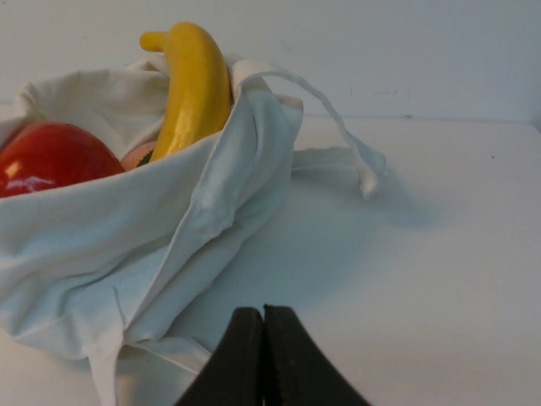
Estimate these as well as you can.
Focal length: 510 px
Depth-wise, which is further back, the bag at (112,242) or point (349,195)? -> Point (349,195).
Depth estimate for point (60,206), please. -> 225 mm.
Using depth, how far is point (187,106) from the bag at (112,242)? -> 94 mm.
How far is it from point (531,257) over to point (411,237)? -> 90 mm.
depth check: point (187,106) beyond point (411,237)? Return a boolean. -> False
